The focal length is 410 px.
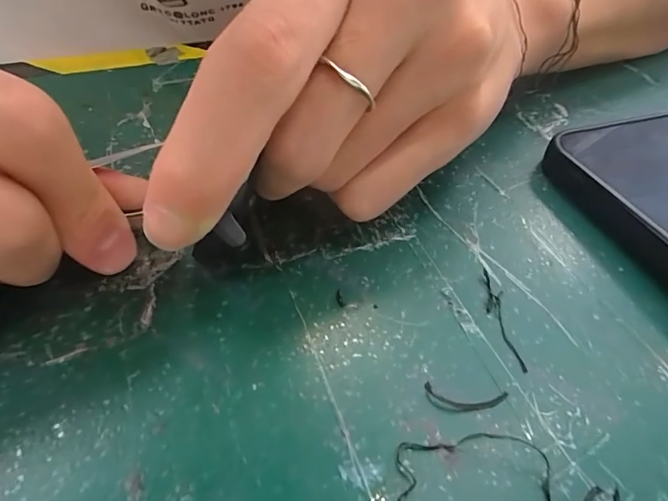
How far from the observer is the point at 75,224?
103 mm

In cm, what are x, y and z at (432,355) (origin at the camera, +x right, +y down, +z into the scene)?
(2.5, 2.7, 10.6)

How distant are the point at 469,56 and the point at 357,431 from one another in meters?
0.10

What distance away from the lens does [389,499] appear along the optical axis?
0.275 ft

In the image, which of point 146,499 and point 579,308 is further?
point 579,308

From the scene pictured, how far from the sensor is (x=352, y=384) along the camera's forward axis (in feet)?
0.33

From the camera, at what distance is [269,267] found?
4.87 inches

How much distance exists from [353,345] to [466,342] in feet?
0.10

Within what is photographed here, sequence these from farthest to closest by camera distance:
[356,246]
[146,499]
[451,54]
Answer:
[356,246] → [451,54] → [146,499]

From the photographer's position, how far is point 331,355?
0.10 metres

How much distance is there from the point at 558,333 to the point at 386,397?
0.169 ft

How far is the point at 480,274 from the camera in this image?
123mm

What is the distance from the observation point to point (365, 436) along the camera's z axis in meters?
0.09

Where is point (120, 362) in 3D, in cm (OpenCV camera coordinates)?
(-5.3, 2.8, 10.2)

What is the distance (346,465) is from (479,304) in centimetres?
5.7

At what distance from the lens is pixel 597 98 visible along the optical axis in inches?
7.81

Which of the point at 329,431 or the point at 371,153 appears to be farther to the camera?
the point at 371,153

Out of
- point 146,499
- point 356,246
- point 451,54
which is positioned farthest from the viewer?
point 356,246

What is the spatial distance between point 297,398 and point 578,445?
64 millimetres

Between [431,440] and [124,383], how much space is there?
0.07 m

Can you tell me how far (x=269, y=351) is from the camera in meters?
0.11

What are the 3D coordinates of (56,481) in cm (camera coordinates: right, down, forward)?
(-5.7, 4.7, 8.5)

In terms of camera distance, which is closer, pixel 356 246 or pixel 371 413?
pixel 371 413
